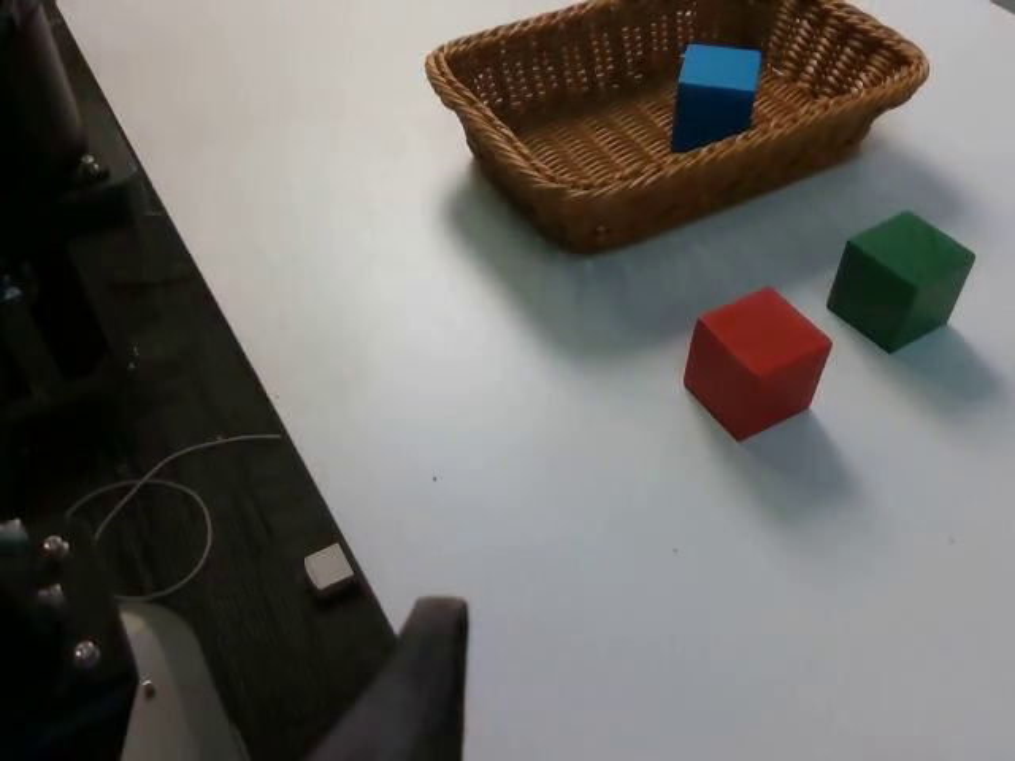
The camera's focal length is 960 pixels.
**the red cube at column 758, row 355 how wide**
0.075 metres

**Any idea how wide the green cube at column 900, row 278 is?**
0.074 metres

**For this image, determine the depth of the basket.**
0.707 metres

